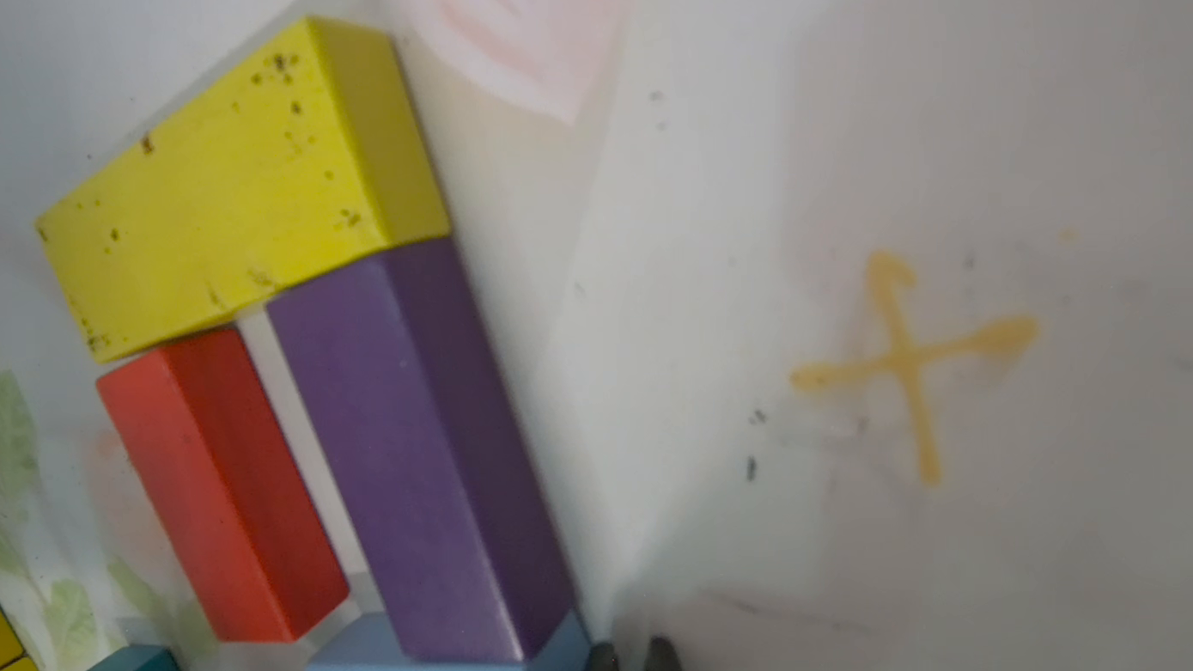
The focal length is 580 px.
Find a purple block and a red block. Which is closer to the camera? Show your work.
Purple block: pixel (378, 328), depth ≈ 8.0 cm
Red block: pixel (189, 407), depth ≈ 10.8 cm
Compare the depths: 8.0 < 10.8
Closer to the camera: purple block
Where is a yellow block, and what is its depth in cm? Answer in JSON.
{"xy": [280, 182], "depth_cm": 8.1}
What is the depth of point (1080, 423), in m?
0.062
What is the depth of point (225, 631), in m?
0.127
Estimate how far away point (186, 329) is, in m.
0.101
